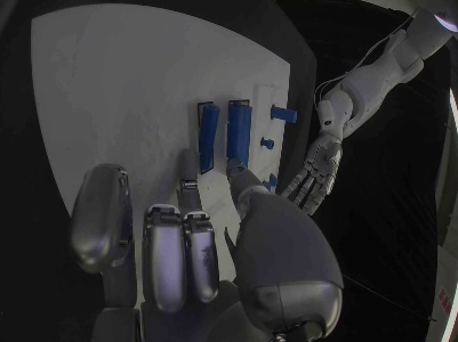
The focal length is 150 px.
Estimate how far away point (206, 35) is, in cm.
11.8
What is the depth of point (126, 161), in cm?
10.1
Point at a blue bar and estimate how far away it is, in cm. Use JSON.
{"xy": [239, 130], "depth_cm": 15.3}
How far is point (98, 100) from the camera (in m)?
0.07
